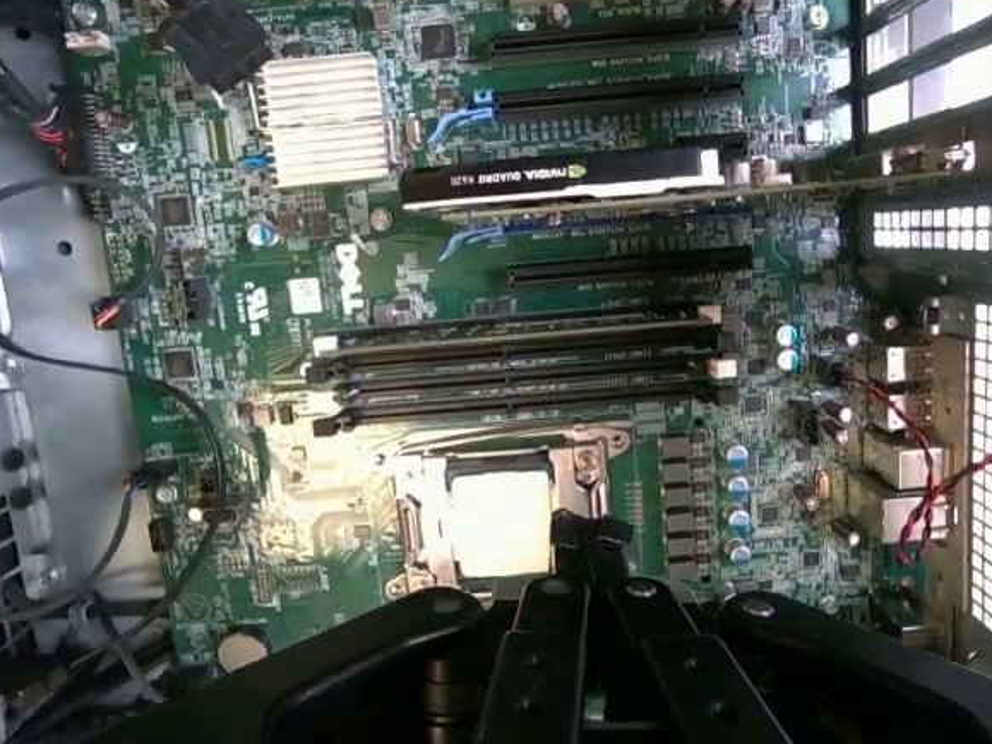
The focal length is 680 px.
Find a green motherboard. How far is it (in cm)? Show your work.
Pixel: (245, 306)
Edge pixels: (129, 313), (838, 259)
Apparent size = sqrt((838 - 129)^2 + (313 - 259)^2) = 711 px
True size: about 27.3 cm
Distance = focal length * true size / apparent size = 680 * 27.3 / 711 = 26.1 cm
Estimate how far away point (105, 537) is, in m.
0.29
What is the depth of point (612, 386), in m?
0.26
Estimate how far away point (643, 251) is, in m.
0.25
